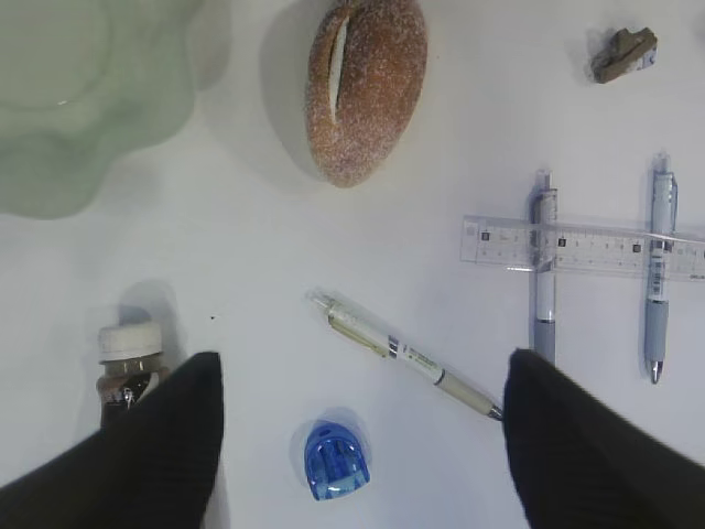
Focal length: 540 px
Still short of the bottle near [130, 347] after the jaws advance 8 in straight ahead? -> No.
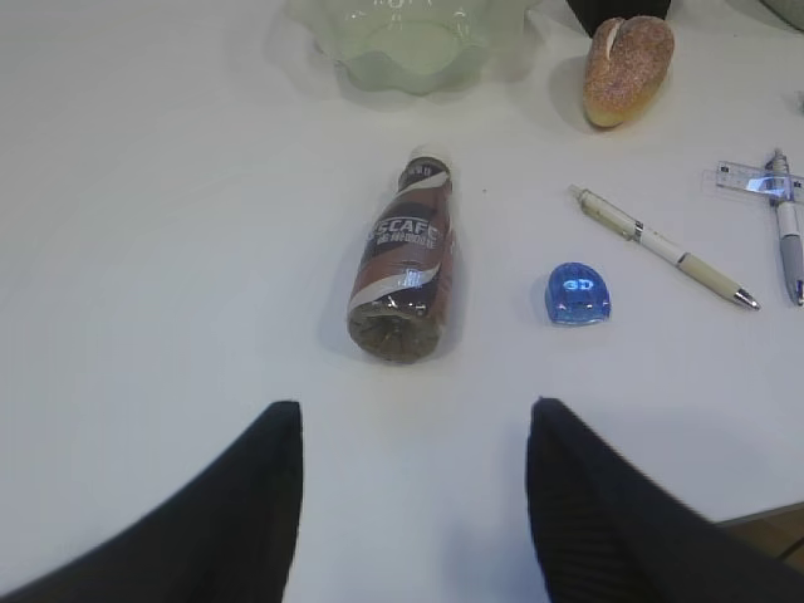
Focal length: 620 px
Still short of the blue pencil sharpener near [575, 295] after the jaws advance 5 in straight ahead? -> Yes.
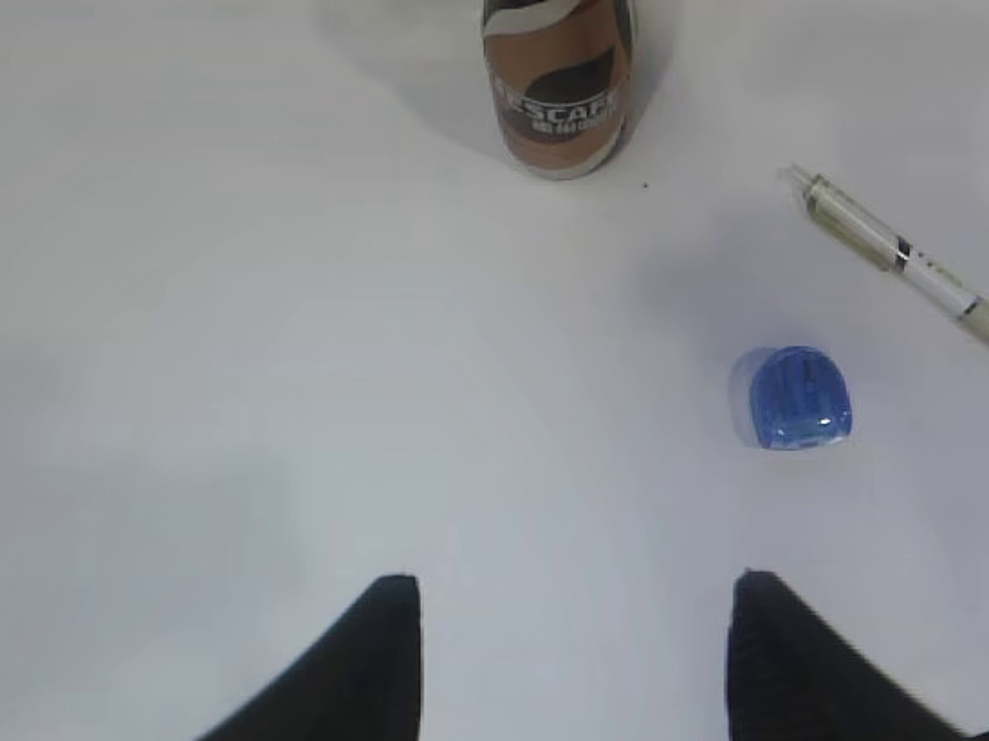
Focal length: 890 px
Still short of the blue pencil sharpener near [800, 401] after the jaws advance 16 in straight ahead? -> No.
